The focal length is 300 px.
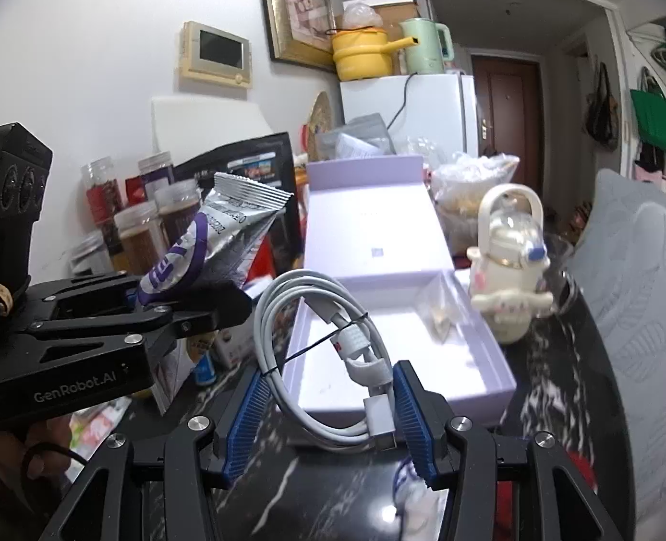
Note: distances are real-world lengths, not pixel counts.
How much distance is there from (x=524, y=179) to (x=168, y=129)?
3.95 m

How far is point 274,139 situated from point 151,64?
33.0 centimetres

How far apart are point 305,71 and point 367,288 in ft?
2.96

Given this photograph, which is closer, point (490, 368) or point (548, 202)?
point (490, 368)

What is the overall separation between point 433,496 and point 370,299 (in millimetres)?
299

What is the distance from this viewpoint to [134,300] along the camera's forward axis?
0.13 metres

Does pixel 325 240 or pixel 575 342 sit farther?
pixel 325 240

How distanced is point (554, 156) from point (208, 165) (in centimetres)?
372.0

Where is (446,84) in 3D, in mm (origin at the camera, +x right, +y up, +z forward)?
(401, 668, 849)

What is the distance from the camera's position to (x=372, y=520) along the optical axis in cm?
17.8

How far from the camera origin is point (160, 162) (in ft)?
1.22

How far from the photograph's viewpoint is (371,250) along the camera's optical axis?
1.463 feet

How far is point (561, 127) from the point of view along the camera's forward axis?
7.322 ft

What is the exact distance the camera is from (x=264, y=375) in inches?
4.08

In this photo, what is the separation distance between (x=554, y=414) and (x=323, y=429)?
29.1cm

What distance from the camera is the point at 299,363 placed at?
0.34m

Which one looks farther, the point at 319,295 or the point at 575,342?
the point at 575,342

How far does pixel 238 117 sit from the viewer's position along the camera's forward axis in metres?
0.64

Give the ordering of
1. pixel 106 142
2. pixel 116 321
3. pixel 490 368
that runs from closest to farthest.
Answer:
pixel 116 321 → pixel 490 368 → pixel 106 142

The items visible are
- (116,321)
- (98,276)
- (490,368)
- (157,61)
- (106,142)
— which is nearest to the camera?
(116,321)

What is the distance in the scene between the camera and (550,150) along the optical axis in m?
2.67

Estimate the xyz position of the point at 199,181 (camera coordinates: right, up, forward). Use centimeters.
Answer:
(-18.6, 12.7, 37.3)

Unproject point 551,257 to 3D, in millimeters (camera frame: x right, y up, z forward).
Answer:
(294, 23, 318)
